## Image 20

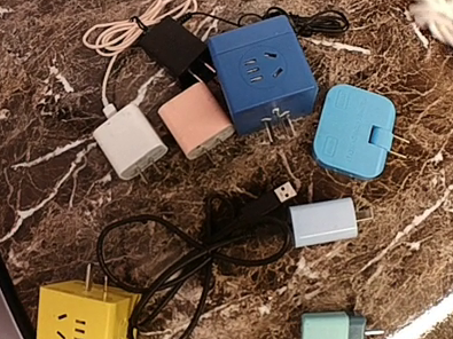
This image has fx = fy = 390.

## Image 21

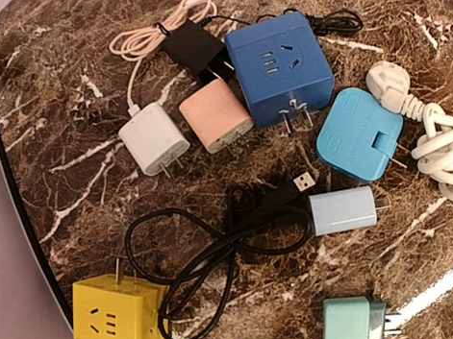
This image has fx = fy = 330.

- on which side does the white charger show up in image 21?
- left
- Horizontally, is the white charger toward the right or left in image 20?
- left
